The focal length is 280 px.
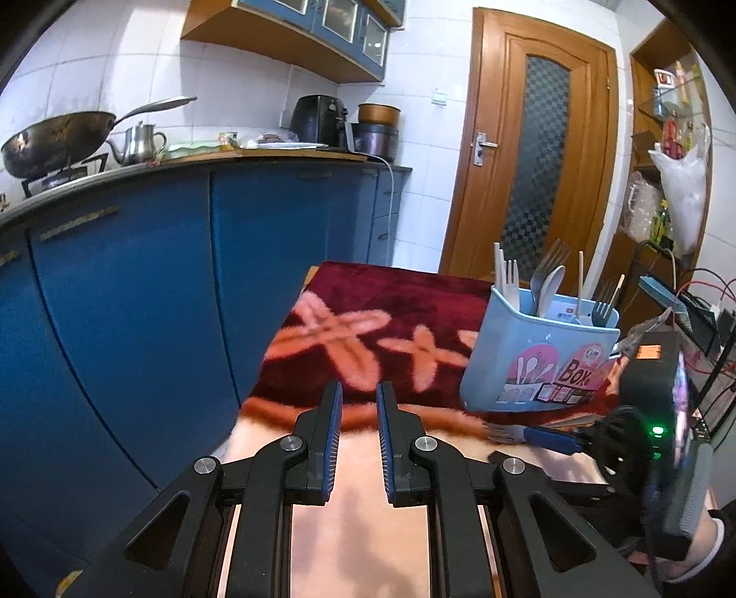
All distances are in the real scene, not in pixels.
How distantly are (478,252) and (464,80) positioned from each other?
3.229ft

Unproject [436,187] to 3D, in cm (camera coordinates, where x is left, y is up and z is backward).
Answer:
(-41.0, 69.9, -141.7)

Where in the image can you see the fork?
(504, 432)

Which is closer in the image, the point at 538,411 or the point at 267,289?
the point at 538,411

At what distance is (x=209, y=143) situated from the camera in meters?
0.769

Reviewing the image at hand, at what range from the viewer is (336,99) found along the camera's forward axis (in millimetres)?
954

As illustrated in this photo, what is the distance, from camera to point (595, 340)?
199 mm

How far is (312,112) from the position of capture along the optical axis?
0.938 m

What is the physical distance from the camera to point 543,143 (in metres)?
1.010

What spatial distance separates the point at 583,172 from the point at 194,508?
168.7cm

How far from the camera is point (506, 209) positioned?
4.100 feet

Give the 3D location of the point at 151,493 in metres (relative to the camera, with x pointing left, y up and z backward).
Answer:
(0.550, -0.465, -0.473)

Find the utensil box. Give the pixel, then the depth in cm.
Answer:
(538, 354), 20.8 cm

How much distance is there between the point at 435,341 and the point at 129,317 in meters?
0.516

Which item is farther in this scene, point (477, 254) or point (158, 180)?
point (477, 254)

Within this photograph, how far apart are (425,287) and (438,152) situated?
1.238 m

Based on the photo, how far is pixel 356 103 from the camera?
1.350 meters

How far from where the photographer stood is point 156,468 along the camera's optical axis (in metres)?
0.505

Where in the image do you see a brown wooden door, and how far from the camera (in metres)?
[538,137], 1.006 metres

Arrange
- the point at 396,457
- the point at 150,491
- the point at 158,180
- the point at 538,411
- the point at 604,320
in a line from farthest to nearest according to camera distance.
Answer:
1. the point at 150,491
2. the point at 158,180
3. the point at 538,411
4. the point at 604,320
5. the point at 396,457
